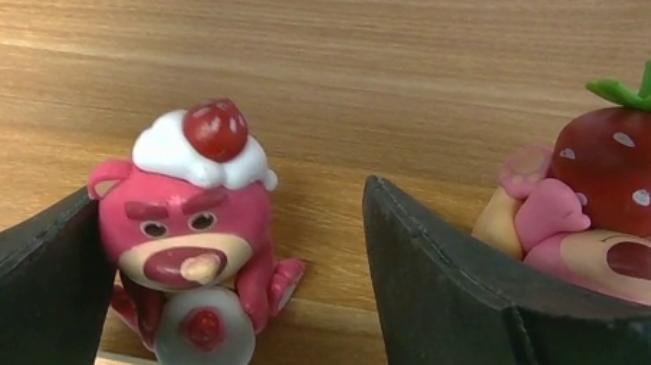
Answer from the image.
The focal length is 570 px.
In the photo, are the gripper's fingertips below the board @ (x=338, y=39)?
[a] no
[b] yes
b
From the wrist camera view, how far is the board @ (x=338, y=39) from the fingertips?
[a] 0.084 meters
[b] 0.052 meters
a
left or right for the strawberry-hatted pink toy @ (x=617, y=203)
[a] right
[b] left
a
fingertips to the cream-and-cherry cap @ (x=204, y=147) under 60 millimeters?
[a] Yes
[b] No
a
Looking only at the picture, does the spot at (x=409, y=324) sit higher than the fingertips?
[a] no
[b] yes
a
